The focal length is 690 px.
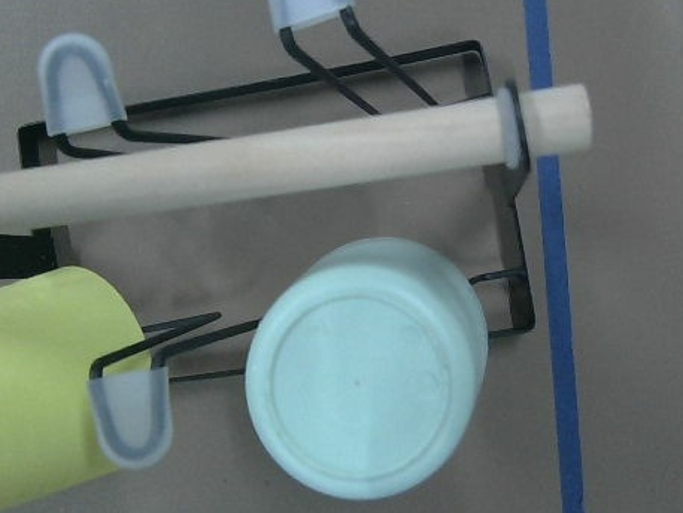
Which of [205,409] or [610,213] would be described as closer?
[610,213]

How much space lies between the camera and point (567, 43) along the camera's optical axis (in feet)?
1.009

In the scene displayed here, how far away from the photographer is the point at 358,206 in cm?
32.7

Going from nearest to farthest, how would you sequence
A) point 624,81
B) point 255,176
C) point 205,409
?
point 255,176, point 624,81, point 205,409

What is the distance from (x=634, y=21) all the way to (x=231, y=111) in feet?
0.631

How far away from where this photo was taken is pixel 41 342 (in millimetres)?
221

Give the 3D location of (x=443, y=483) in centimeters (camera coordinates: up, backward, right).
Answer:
(-10.7, -32.4, 4.8)

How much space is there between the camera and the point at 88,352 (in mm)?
226

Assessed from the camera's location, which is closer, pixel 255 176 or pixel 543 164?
pixel 255 176

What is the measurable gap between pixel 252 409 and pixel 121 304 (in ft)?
0.293

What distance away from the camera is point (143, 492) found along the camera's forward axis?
1.164 feet

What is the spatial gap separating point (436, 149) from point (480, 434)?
0.688 feet

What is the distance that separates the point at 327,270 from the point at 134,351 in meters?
0.075

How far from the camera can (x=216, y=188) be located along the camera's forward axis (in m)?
0.155

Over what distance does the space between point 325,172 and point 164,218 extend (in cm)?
21.4

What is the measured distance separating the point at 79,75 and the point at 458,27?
191mm

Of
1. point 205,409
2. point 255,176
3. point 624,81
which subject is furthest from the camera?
point 205,409

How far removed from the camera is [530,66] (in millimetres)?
311

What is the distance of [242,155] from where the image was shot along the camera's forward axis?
153 millimetres

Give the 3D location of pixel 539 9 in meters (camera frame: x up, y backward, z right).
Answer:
(0.113, -0.310, 0.090)

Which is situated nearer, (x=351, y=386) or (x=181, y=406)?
(x=351, y=386)

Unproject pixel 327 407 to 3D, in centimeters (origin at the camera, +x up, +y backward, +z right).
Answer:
(-3.7, -17.1, -0.3)

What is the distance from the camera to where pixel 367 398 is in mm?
170
